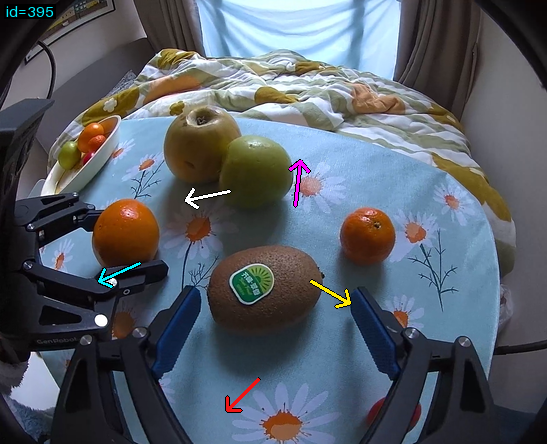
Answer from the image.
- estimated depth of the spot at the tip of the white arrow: 17.4cm.
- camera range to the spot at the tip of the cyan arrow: 8.8cm.
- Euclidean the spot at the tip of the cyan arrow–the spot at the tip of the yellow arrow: 15.3cm.
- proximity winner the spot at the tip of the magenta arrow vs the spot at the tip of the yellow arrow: The spot at the tip of the yellow arrow.
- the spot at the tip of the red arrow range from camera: 9.2cm.
